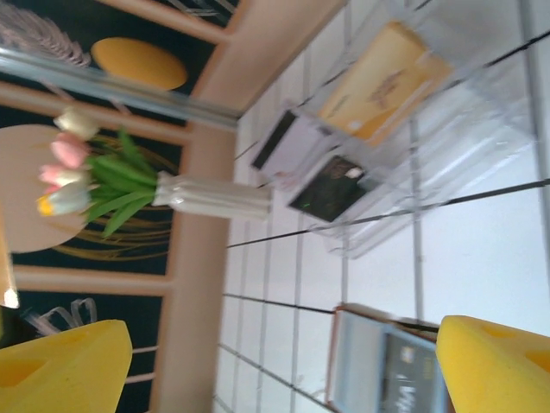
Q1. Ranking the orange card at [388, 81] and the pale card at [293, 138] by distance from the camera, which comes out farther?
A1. the pale card

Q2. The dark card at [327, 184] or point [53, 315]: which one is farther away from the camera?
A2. point [53, 315]

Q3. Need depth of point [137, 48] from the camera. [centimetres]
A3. 64.0 cm

